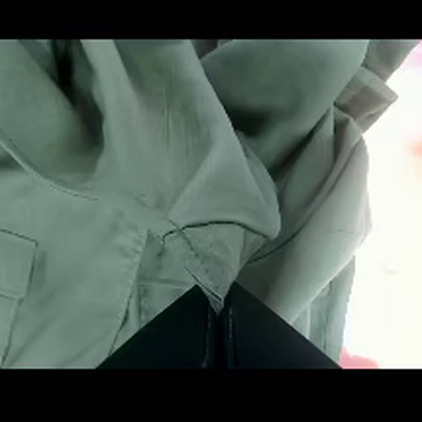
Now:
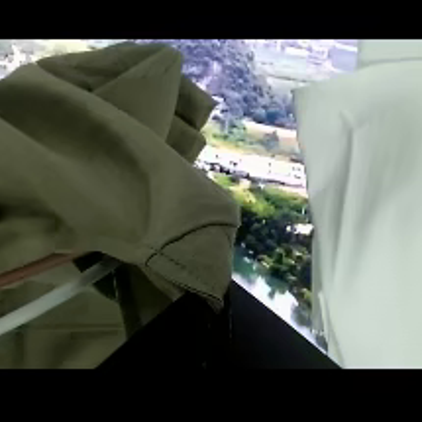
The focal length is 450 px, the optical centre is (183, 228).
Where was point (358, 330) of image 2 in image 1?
out of view
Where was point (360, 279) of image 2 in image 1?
out of view
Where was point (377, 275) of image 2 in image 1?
out of view
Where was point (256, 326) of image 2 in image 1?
on the gripper
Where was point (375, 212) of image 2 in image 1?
out of view
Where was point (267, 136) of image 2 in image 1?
out of view
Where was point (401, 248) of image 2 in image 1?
out of view
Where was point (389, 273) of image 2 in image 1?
out of view
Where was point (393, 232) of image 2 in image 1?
out of view
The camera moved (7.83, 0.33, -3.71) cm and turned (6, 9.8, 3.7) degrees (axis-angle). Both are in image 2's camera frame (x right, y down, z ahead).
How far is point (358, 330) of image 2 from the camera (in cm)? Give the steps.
Match in image 1: out of view, so can't triangulate
Estimated depth ≈ 36.8 cm
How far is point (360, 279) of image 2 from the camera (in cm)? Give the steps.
Match in image 1: out of view, so can't triangulate
Estimated depth ≈ 36.5 cm
